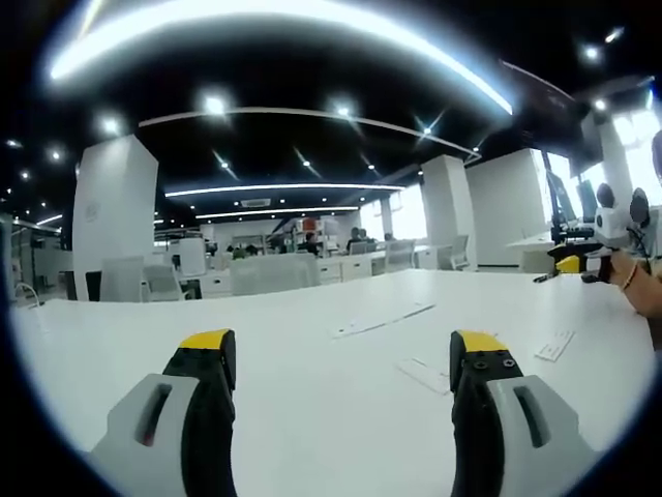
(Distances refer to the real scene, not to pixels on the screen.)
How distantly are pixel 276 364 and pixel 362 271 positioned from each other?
98.59 inches

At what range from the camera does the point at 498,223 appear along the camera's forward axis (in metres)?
4.246

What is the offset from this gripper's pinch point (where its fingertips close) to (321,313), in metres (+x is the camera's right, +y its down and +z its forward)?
(-0.065, 0.170, 0.601)

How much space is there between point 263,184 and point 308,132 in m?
2.215

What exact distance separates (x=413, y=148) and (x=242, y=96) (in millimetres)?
3589

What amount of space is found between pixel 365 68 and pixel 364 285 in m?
2.734

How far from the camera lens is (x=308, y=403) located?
0.236 m

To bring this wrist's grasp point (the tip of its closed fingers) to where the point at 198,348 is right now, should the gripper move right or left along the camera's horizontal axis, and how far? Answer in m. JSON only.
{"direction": "left", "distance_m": 0.066}

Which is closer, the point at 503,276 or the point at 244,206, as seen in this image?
the point at 503,276

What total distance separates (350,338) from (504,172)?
5593mm

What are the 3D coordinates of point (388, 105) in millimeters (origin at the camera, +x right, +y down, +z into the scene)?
(754, -2283, 2893)

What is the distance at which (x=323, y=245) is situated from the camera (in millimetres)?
5130

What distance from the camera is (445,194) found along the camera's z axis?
13.853 feet

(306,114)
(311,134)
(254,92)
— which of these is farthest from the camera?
(311,134)

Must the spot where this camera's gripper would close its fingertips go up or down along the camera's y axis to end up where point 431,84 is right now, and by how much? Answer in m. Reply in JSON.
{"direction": "up", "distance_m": 2.451}

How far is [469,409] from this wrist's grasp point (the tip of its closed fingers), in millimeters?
86

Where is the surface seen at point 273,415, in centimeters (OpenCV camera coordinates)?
(-8.4, 20.9, 20.6)

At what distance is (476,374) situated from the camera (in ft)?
0.216

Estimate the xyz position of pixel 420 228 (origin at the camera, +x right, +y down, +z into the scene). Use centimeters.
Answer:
(219.8, -56.2, 578.1)

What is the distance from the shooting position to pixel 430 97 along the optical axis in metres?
2.632

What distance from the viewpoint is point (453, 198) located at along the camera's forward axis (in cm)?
405.9

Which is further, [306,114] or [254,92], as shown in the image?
[306,114]

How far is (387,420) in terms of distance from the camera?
0.611 ft

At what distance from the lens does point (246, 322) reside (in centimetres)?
65.4

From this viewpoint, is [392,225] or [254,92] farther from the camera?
[392,225]

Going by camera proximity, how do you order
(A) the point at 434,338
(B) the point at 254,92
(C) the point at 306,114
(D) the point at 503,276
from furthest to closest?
(C) the point at 306,114
(B) the point at 254,92
(D) the point at 503,276
(A) the point at 434,338

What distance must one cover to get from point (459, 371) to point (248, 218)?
6.329m
